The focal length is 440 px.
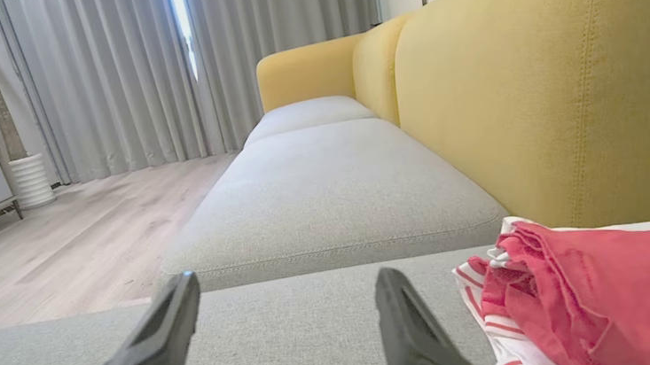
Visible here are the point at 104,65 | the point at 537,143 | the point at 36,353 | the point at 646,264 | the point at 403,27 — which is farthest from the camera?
the point at 104,65

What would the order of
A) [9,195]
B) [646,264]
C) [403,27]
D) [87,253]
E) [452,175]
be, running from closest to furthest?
[646,264] → [452,175] → [403,27] → [87,253] → [9,195]

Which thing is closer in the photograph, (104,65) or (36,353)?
(36,353)

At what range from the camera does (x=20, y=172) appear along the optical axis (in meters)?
2.92

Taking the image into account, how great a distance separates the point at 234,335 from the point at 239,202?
482 mm

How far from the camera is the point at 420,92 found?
49.26 inches

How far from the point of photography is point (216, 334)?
34.8cm

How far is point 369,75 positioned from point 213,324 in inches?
72.39

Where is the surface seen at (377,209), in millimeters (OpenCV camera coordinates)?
(78, 42, 672)

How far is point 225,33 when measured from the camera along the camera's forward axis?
3569mm

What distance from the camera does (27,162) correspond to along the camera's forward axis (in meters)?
2.95

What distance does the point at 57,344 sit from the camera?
381 millimetres

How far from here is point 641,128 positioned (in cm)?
54.2

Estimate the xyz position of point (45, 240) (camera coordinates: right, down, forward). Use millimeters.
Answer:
(-1467, 294, 2144)

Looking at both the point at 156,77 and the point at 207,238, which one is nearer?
the point at 207,238

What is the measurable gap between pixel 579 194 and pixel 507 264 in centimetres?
36.1

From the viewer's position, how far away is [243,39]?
3587 mm

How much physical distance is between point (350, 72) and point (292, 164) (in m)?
1.86

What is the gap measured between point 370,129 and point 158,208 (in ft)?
4.93

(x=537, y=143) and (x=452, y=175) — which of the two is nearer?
(x=537, y=143)

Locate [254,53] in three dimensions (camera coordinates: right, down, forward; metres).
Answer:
(-0.563, -1.008, 3.607)

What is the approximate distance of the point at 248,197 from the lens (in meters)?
0.83

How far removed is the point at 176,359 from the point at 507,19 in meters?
0.72
